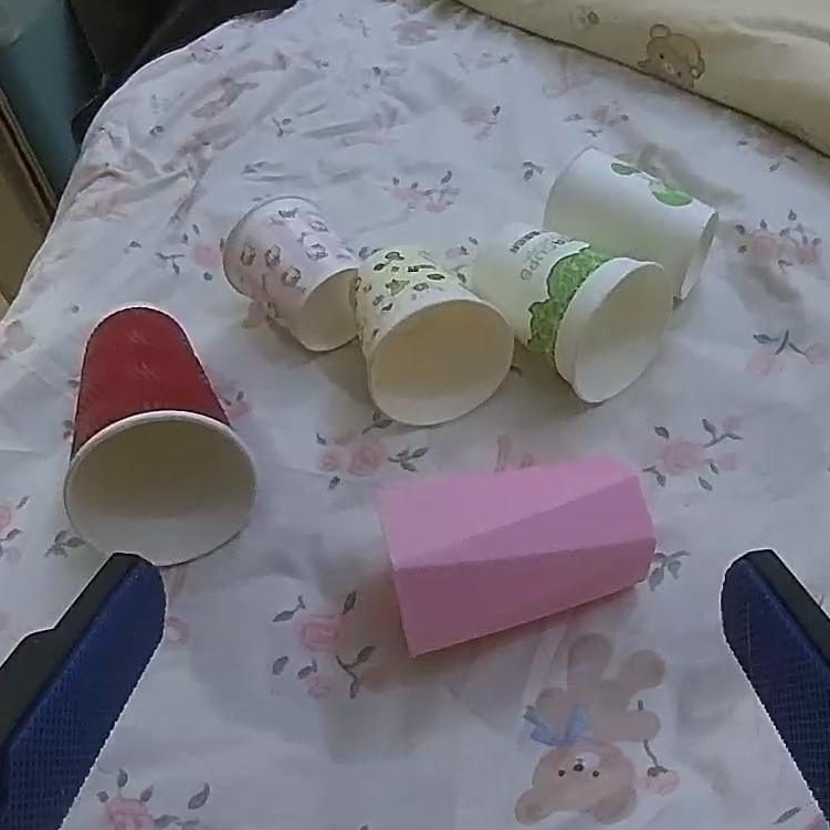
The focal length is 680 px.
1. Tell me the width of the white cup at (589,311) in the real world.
About 5.7cm.
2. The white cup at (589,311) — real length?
About 9.5cm.
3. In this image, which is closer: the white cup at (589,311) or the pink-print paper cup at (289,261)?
The white cup.
